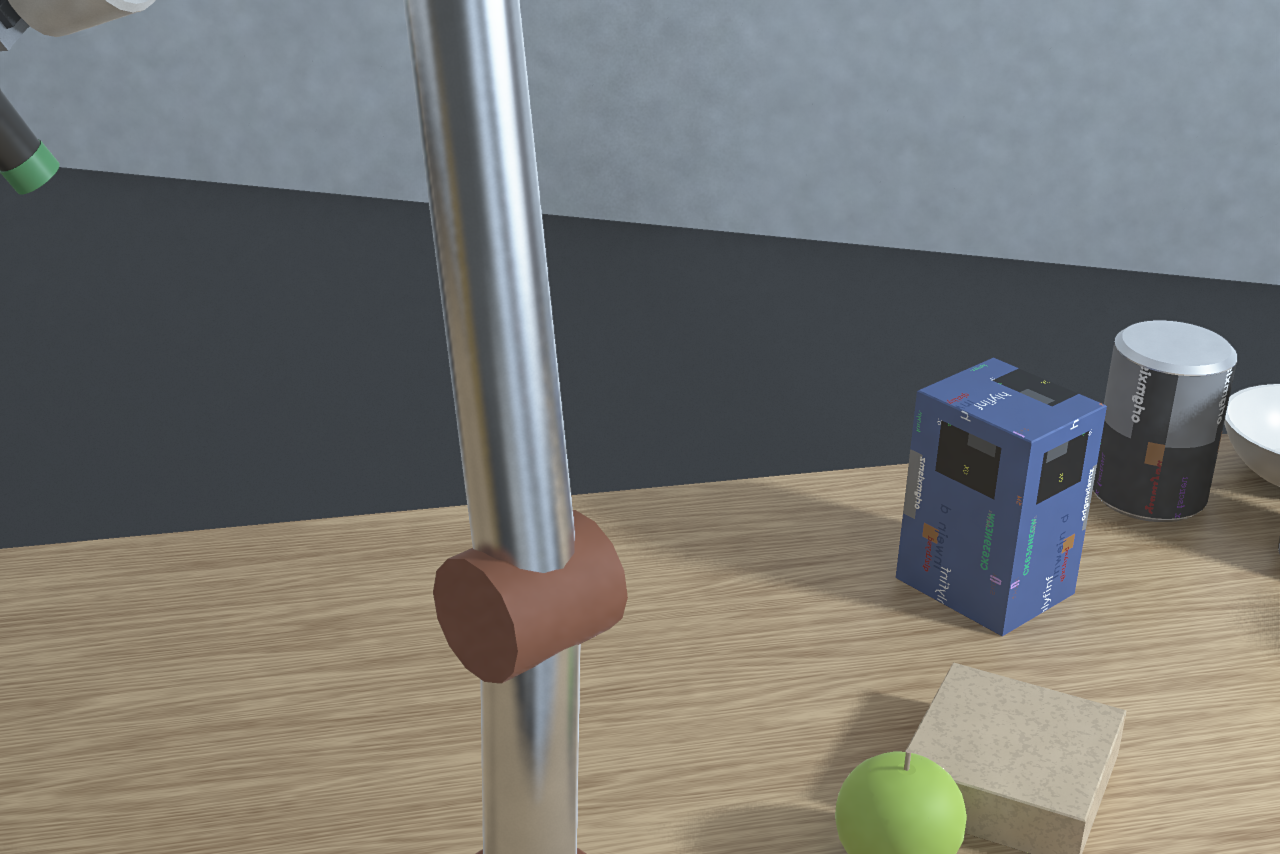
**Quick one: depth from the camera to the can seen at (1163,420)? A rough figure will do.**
1.1 meters

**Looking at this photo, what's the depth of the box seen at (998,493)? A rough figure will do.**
1.0 meters

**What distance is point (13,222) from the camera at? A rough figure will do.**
3.7 meters

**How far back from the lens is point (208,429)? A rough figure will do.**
3.0 meters

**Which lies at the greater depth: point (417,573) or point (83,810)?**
point (417,573)

